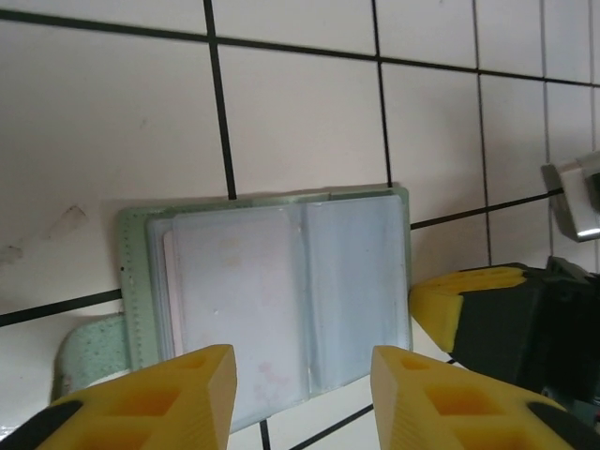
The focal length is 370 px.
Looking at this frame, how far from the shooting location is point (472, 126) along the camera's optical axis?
0.857 ft

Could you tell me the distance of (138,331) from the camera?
14.1 cm

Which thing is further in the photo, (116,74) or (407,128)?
(407,128)

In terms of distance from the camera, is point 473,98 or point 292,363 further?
point 473,98

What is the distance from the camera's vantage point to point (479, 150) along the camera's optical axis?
26.6 centimetres

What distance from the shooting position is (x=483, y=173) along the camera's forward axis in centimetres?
27.0

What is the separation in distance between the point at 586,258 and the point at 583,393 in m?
0.28

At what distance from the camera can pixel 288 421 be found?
185 millimetres

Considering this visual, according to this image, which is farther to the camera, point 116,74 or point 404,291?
point 404,291

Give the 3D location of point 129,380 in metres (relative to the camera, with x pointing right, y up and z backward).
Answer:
(-0.033, -0.030, -0.073)

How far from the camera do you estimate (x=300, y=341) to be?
180 mm

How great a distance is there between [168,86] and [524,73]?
0.942 feet

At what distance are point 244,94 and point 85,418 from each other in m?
0.14

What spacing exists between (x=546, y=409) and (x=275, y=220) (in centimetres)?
12.6

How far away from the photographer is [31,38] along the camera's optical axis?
0.408 ft

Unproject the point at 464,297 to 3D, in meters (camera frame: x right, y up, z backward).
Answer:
(0.086, -0.037, -0.191)

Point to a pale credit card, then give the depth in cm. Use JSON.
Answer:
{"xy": [220, 300], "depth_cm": 15.7}

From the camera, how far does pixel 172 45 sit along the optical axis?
0.490 ft
